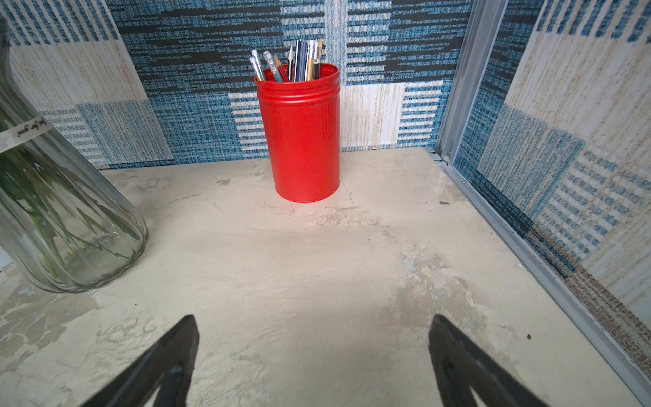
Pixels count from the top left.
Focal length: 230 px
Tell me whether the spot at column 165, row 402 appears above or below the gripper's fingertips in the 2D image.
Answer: Below.
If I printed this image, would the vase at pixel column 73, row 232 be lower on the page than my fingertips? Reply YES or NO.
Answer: NO.
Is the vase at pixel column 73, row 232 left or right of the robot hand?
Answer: left
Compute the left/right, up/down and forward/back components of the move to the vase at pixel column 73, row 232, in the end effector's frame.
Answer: Left: 227 mm, down: 28 mm, forward: 109 mm.
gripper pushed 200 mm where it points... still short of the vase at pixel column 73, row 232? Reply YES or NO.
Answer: NO.
